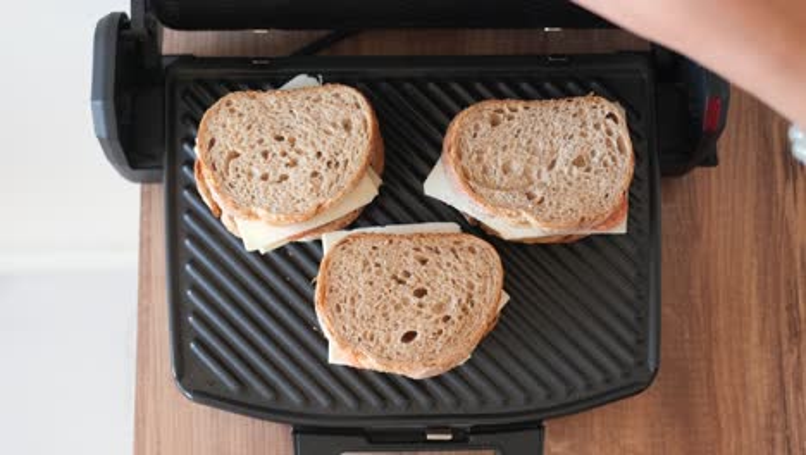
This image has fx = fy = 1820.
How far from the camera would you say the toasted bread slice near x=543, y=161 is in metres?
1.081m

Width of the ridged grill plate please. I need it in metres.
0.291m

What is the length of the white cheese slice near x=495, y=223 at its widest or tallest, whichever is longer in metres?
0.123m

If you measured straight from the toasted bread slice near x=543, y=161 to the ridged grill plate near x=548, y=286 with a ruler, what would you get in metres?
0.075m

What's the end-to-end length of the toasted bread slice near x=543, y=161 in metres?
0.113m

